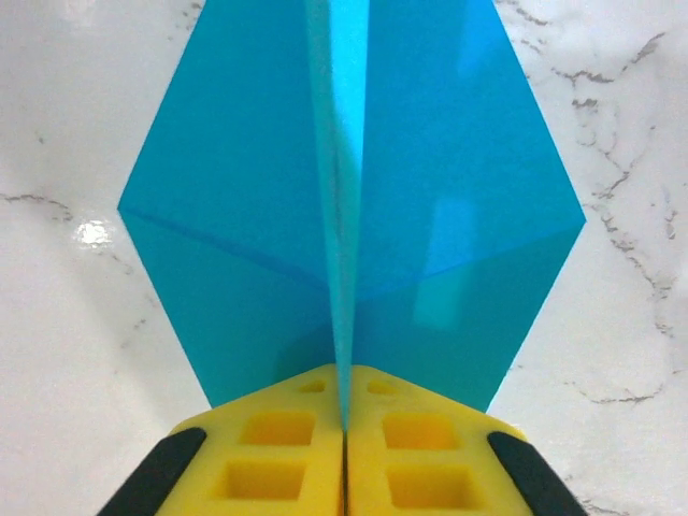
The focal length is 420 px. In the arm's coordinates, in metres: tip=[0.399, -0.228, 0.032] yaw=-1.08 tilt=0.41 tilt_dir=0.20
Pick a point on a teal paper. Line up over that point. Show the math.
Teal paper: at (430, 215)
Where the gripper would land: (338, 356)
Error right in the picture ~ 0.020 m
Error up in the picture ~ 0.038 m
Picture right, in the arm's axes = (cos(yaw), sin(yaw)) = (cos(-1.08), sin(-1.08)) = (0.471, -0.882)
Picture up, in the arm's axes = (-sin(yaw), cos(yaw)) = (0.882, 0.471)
Move = error right * picture right + error up * picture up = 0.020 * (0.471, -0.882) + 0.038 * (0.882, 0.471) = (0.043, 0.000) m
Goal = tip + move = (0.399, -0.228) + (0.043, 0.000) = (0.442, -0.228) m
Distance to move = sqrt(0.043**2 + 0.000**2) = 0.043 m
Lined up already (within 0.02 m)? 0.043 >= 0.02, so no
